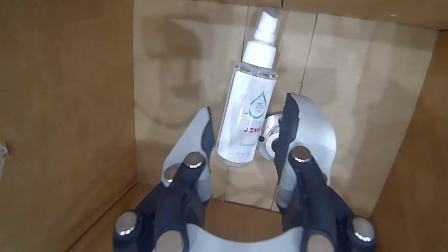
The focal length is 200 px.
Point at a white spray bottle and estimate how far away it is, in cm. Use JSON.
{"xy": [254, 80], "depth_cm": 15.9}
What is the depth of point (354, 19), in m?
0.169
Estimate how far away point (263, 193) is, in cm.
23.7
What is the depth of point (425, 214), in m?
0.152
